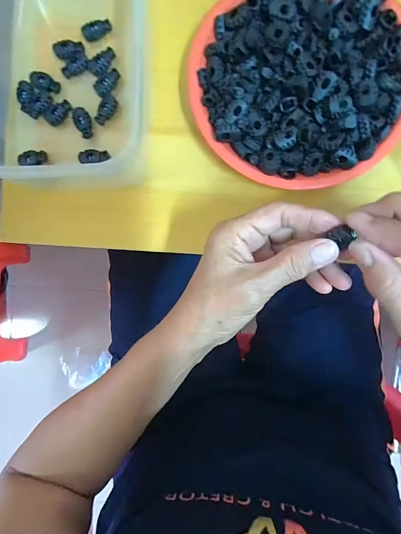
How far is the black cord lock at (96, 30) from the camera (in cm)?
28.5
